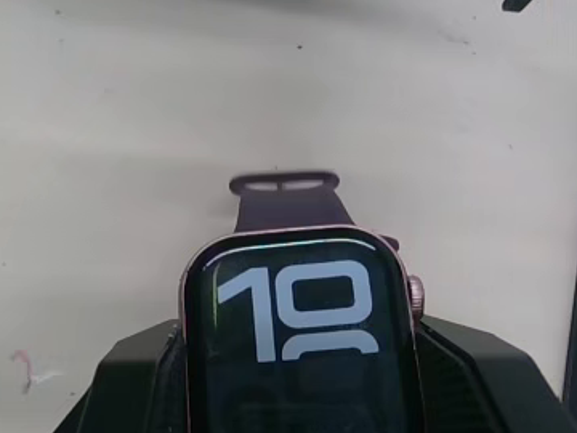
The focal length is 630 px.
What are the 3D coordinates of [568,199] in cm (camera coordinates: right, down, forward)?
(10.6, -0.6, 24.7)

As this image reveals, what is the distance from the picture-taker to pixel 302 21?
0.253 metres

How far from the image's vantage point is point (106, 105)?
205mm

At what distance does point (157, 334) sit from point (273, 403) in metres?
0.022

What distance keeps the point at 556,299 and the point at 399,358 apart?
150 millimetres

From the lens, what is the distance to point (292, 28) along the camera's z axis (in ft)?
0.819

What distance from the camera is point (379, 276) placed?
9.6cm

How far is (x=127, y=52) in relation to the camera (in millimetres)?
220

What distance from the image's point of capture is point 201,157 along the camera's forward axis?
0.669 ft

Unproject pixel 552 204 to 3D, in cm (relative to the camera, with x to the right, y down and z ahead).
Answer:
(9.9, -0.4, 24.4)

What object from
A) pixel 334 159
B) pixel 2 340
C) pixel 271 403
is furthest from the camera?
pixel 334 159

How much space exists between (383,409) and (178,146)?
0.449 ft

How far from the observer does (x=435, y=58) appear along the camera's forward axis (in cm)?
26.6

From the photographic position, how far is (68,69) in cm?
21.0

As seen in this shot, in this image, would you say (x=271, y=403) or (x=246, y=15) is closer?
(x=271, y=403)

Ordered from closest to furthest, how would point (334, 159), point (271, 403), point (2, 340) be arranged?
point (271, 403) < point (2, 340) < point (334, 159)

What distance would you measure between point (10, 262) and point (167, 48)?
3.90 inches

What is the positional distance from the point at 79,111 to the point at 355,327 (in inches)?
5.66

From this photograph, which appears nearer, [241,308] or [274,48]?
[241,308]

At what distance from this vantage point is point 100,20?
22.6 cm

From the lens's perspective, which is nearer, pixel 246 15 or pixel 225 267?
pixel 225 267

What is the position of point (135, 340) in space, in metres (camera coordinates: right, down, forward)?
(-0.023, 0.019, 0.094)
